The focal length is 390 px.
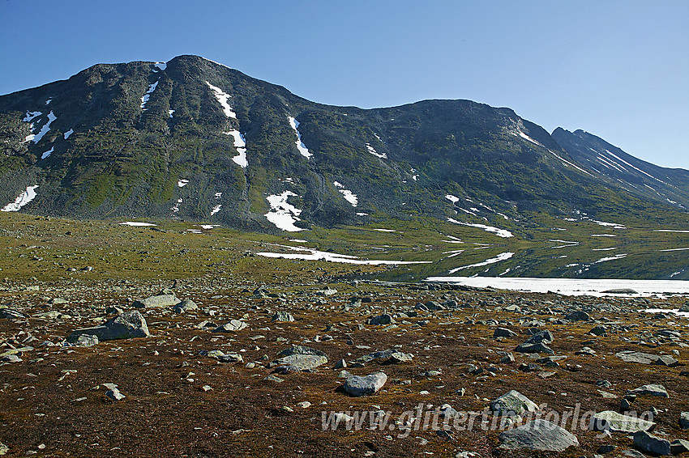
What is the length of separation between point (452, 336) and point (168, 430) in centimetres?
1700

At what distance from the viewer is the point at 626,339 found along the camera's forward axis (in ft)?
72.6

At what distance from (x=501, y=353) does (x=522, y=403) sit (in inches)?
304

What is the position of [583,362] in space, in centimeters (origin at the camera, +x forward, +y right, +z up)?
(1667, 1028, -574)

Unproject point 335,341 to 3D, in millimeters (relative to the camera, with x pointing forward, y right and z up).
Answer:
(20781, -500, -6023)

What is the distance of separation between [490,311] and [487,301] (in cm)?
687

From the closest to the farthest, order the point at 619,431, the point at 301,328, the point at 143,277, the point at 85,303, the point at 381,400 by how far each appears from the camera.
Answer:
the point at 619,431 < the point at 381,400 < the point at 301,328 < the point at 85,303 < the point at 143,277

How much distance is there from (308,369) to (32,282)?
134ft

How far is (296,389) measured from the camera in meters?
13.1

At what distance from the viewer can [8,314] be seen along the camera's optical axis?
76.4 feet

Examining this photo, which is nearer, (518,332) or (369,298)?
(518,332)

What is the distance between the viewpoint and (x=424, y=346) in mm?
19812

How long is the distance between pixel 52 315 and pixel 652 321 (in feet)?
138

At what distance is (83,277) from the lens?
46.3m

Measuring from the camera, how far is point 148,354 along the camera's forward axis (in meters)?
17.1

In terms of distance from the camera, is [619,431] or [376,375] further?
[376,375]

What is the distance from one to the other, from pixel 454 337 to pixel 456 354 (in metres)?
4.70

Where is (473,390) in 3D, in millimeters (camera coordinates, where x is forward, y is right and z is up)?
(12938, 4319, -5402)

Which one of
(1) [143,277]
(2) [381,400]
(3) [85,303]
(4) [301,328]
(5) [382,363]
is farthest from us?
(1) [143,277]

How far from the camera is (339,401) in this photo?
39.3ft

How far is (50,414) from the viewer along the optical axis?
34.9 feet

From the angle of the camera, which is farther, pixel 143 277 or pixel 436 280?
pixel 436 280

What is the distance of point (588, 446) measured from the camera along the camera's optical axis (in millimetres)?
9109
